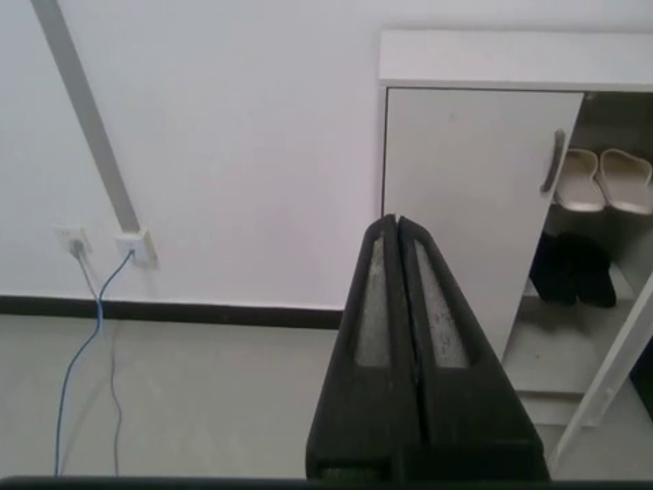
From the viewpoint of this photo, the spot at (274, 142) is 1032 mm away.
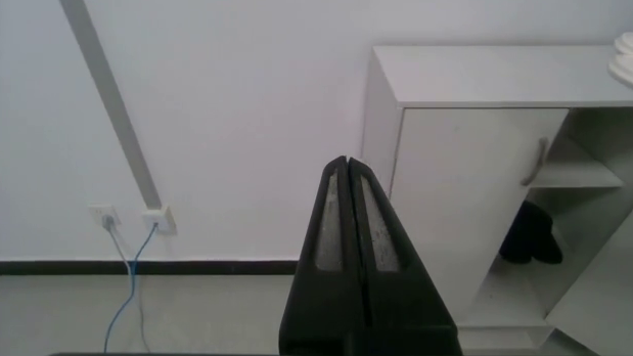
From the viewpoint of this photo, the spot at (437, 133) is 554 mm away.
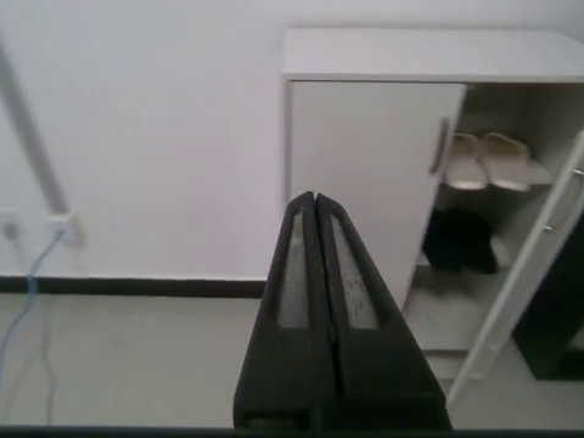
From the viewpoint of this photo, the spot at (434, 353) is 1150 mm away.
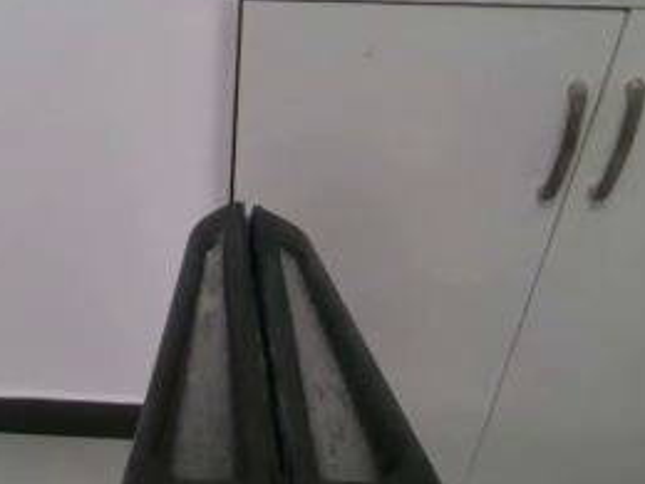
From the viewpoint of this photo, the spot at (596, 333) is 819 mm away.
